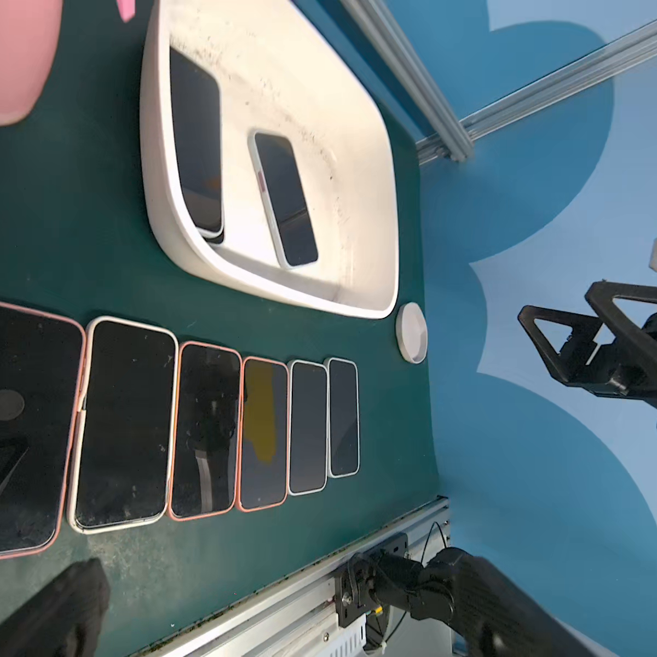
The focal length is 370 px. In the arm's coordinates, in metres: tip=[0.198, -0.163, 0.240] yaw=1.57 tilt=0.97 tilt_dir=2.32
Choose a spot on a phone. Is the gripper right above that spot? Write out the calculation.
Phone: at (6, 409)
Going straight down, the gripper lands at: (39, 463)
Gap right in the picture ≈ -0.020 m
Gap up in the picture ≈ 0.033 m
Picture right, in the arm's axes = (cos(yaw), sin(yaw)) = (cos(1.57), sin(1.57)) = (0.001, 1.000)
Picture up, in the arm's axes = (-sin(yaw), cos(yaw)) = (-1.000, 0.001)
Move = gap right · picture right + gap up · picture up = -0.020 · (0.001, 1.000) + 0.033 · (-1.000, 0.001) = (-0.033, -0.020) m
Goal = tip + move = (0.198, -0.163) + (-0.033, -0.020) = (0.165, -0.183) m
Length of the move = √((-0.033)² + (-0.020)²) = 0.039 m
Lined up (within 0.02 m)? 0.039 ≥ 0.02, so no
